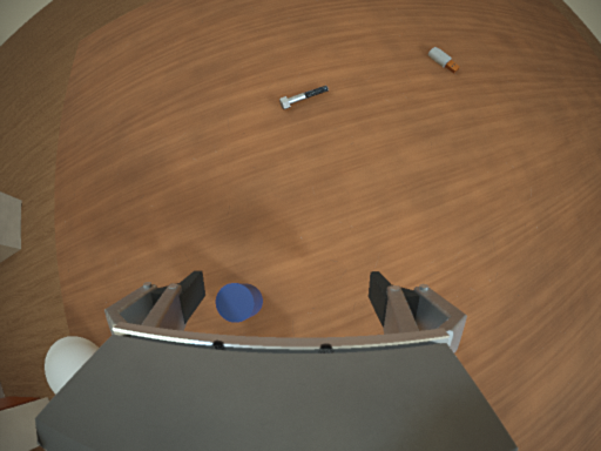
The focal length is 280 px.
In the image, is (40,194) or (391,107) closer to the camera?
(391,107)

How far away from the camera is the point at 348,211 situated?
0.194 m

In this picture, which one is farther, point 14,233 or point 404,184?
point 14,233

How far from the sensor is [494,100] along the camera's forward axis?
0.216 meters

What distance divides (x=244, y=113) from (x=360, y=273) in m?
0.156

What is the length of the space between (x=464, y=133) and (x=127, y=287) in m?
0.311

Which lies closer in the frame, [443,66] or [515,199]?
[515,199]

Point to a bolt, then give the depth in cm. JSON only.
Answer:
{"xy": [302, 96], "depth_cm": 20.9}

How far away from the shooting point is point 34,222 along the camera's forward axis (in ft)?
3.459

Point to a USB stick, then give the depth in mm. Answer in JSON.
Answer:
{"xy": [443, 59], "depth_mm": 216}

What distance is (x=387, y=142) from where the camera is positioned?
0.205 meters

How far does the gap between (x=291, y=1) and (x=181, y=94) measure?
0.175m

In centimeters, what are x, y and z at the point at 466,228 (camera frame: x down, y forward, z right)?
(0.2, 18.9, 12.9)

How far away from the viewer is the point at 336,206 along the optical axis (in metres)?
0.195

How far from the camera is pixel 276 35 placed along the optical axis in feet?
0.775

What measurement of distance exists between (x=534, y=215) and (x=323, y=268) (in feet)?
0.658

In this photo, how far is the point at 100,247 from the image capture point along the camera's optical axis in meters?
0.193

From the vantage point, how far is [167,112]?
21.9cm

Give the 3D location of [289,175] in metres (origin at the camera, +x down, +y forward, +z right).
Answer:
(-0.037, 0.201, -0.008)

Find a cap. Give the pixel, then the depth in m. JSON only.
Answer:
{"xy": [238, 302], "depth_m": 0.151}
